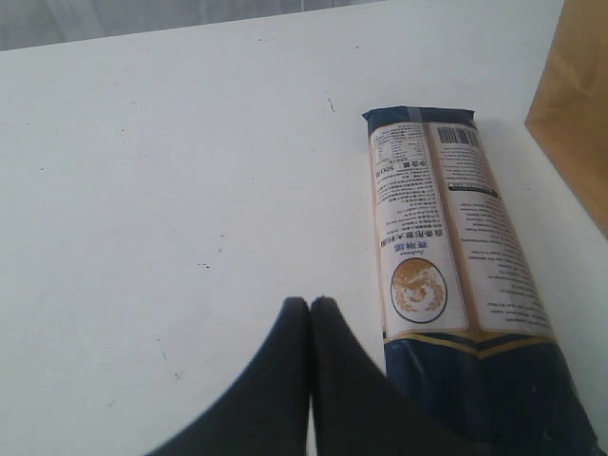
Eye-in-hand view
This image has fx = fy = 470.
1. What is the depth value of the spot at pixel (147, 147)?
The spot at pixel (147, 147) sits about 45.9 cm away.
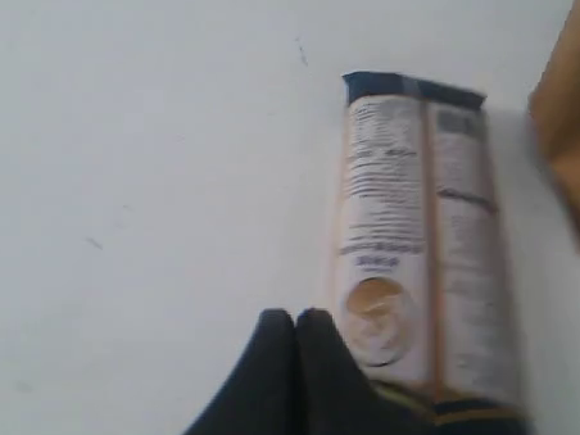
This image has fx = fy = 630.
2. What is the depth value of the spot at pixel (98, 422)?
The spot at pixel (98, 422) sits about 24.9 cm away.
